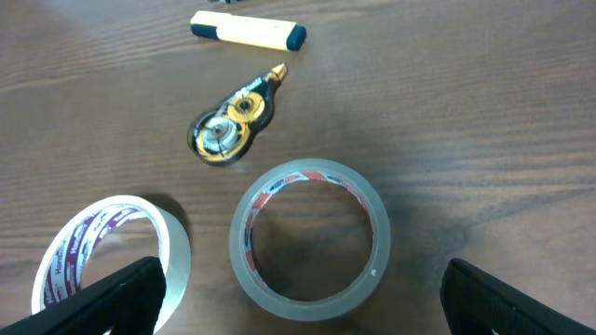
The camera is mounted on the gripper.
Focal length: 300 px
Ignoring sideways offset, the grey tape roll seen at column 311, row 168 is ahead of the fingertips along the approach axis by 0.10 m.
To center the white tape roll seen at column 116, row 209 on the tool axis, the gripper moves 0.12 m to the left and 0.04 m down.
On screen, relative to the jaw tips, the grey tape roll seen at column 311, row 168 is higher.
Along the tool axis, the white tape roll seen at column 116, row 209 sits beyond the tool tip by 0.10 m.
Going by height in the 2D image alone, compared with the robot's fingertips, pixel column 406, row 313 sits lower.
